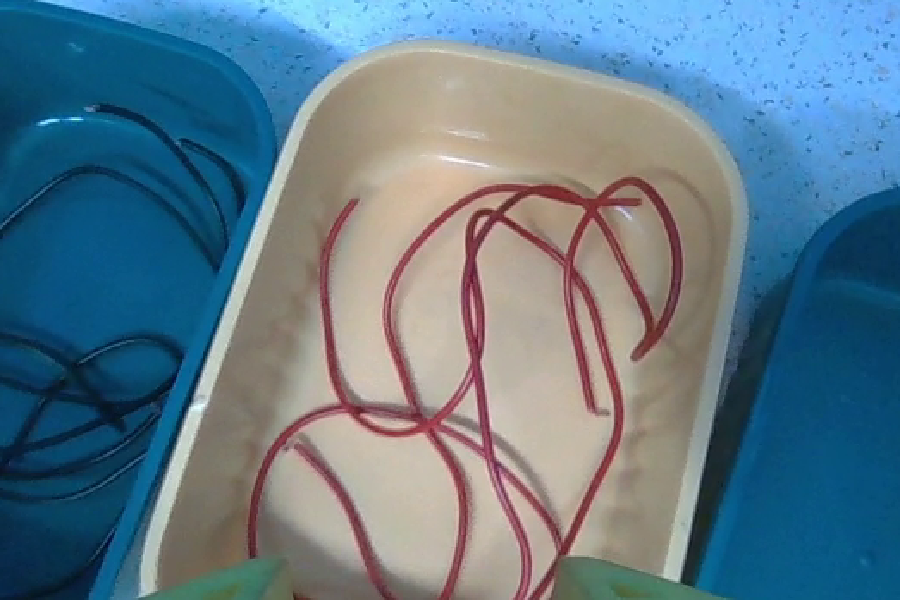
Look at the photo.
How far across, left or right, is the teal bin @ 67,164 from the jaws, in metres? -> left 0.163 metres
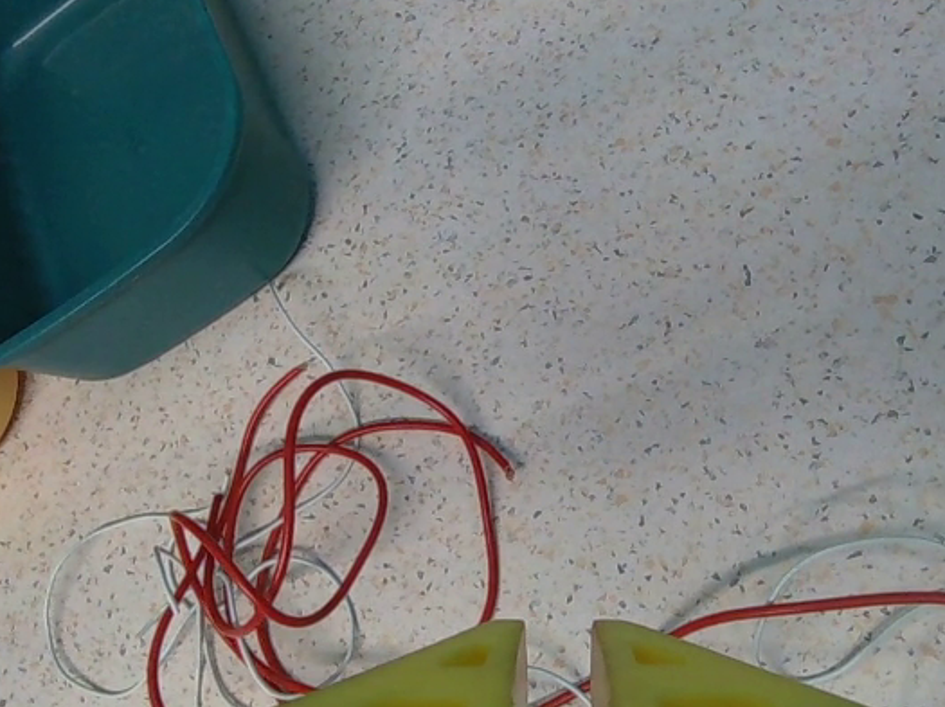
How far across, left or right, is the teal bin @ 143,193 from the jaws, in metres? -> left 0.193 metres
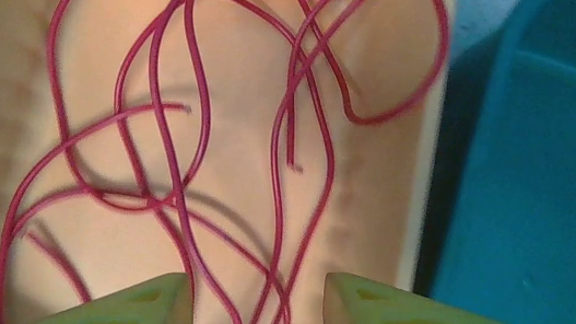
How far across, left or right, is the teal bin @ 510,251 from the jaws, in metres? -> right 0.123 metres
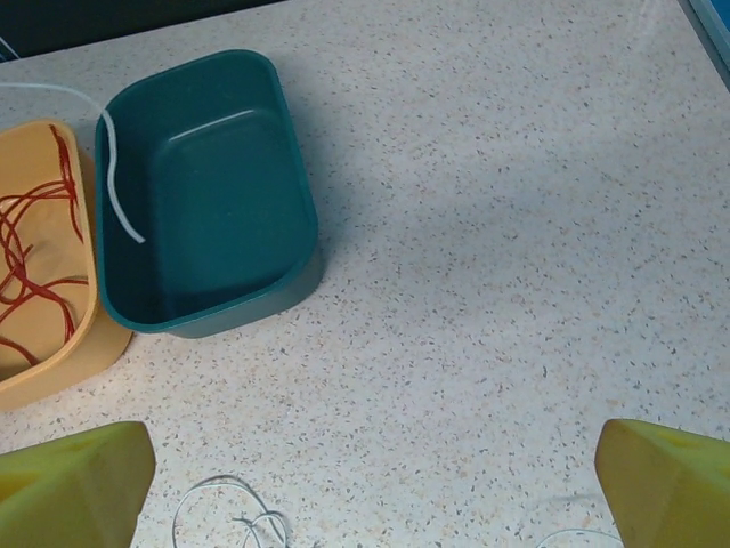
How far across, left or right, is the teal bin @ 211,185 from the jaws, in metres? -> left 0.148 metres
